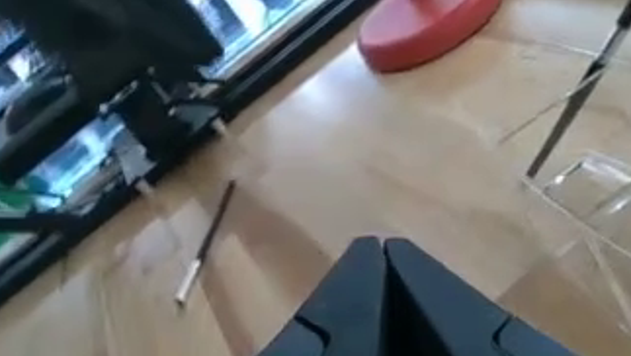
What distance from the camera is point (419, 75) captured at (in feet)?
1.809

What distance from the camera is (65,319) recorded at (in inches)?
23.01

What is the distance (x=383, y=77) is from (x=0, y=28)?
39.2 cm

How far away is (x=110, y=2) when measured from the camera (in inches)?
9.73

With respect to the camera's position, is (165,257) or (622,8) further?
(165,257)

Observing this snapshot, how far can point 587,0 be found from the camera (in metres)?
0.484

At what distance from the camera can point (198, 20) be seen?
0.846 ft

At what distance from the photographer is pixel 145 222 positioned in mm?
649

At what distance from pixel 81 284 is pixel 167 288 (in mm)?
150

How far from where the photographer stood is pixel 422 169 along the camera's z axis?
44.2 centimetres

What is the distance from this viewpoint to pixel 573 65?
0.431 meters

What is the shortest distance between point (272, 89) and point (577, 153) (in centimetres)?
42.4

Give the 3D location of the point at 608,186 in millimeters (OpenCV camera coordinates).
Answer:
(156, 4, 332)

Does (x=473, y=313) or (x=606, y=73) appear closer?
(x=473, y=313)

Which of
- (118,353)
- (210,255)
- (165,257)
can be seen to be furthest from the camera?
(165,257)

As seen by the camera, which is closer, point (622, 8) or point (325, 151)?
point (622, 8)

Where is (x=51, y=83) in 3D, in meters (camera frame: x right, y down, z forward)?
(-0.439, -0.159, 1.060)

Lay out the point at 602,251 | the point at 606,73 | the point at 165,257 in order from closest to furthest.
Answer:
the point at 602,251 → the point at 606,73 → the point at 165,257

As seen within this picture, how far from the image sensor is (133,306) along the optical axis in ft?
1.738

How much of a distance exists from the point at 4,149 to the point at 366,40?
708mm

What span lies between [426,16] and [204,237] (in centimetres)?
27.8

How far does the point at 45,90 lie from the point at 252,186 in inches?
25.42

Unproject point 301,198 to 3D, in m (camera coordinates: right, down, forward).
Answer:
(-0.010, 0.016, 0.505)
